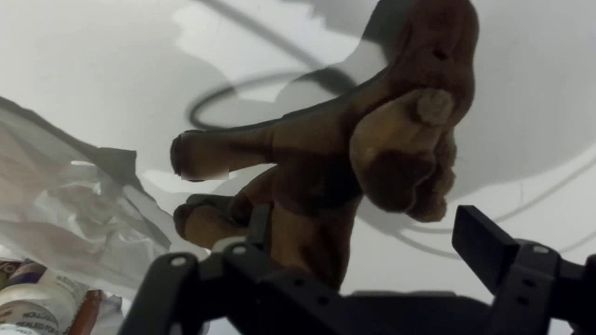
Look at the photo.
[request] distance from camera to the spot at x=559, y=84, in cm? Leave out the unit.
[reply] 23.0
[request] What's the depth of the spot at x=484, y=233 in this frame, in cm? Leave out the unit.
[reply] 13.3
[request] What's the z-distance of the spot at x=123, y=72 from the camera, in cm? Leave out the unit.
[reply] 20.5
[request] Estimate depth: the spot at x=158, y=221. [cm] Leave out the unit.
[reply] 26.8
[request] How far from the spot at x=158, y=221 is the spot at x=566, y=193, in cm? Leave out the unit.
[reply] 33.2
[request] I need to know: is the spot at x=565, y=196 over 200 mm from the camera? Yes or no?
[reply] yes
